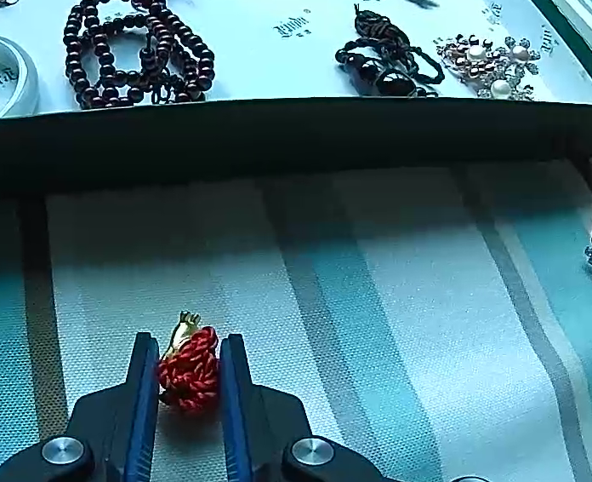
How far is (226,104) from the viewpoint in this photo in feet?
0.43

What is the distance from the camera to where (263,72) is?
19.3 centimetres

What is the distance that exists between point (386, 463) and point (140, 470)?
7.5 cm

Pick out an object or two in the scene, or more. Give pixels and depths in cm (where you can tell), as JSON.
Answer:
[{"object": "dark bead string", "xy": [137, 43]}, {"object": "red knot charm", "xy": [190, 380], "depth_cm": 11.9}, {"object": "green tray", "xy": [190, 150], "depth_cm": 14.6}, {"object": "striped cloth", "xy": [361, 286], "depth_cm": 15.7}]

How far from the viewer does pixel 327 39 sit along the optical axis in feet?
0.70

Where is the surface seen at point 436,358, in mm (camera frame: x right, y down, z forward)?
(43, 34, 150)

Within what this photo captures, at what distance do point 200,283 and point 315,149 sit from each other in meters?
0.06

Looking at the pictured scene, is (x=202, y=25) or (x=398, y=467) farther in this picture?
(x=202, y=25)

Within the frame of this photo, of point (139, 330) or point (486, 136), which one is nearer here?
point (139, 330)

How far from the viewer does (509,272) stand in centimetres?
17.3

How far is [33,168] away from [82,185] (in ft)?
0.06

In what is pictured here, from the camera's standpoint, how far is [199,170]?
0.515ft

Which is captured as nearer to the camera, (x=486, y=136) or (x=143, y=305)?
(x=143, y=305)

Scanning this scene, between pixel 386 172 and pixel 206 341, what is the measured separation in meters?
0.09

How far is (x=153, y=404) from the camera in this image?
0.10 metres

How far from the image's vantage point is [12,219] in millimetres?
140

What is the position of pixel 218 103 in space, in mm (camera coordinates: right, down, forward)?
(-19, -35, 131)

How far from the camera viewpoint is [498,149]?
0.624ft
